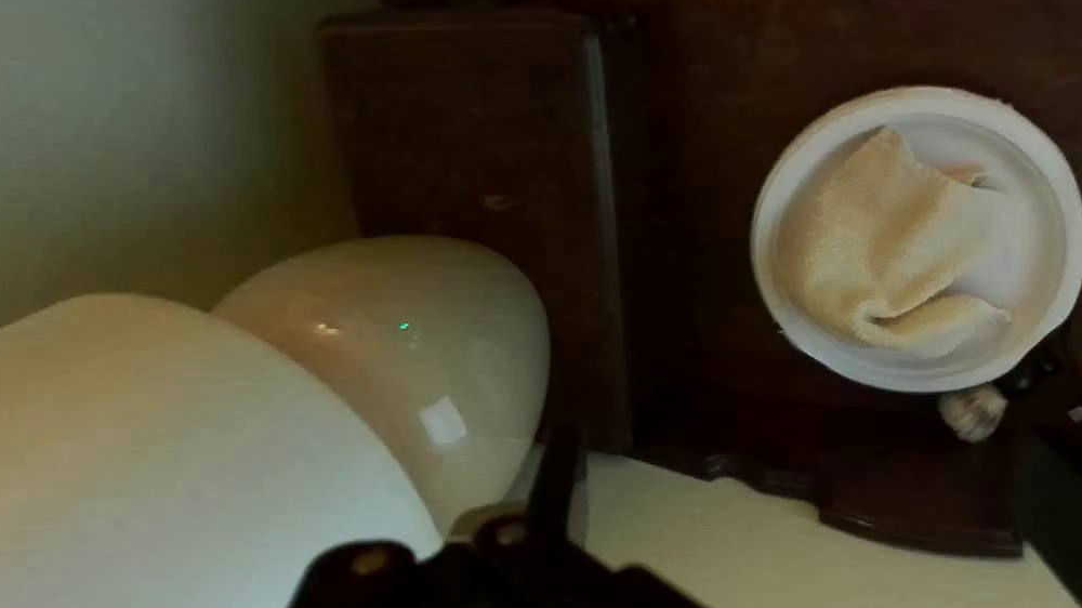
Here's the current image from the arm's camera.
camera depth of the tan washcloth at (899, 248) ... 62 cm
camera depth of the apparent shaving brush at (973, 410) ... 69 cm
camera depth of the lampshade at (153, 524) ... 29 cm
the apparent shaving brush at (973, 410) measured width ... 5 cm
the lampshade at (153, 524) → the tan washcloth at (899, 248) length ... 52 cm
